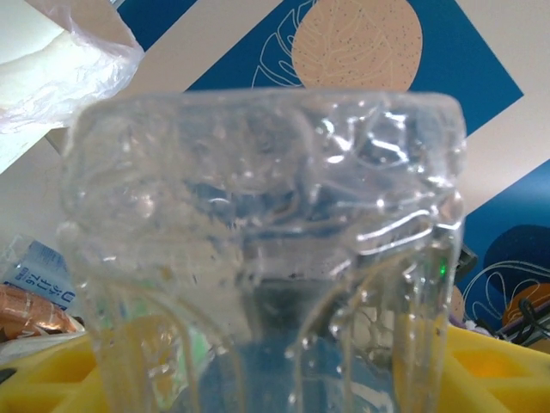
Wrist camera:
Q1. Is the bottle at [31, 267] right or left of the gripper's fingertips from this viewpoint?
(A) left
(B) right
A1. (A) left

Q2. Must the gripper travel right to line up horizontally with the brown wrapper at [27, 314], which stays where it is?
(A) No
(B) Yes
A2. (A) No

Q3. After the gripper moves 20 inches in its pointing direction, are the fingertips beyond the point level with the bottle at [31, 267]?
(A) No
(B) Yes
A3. (B) Yes

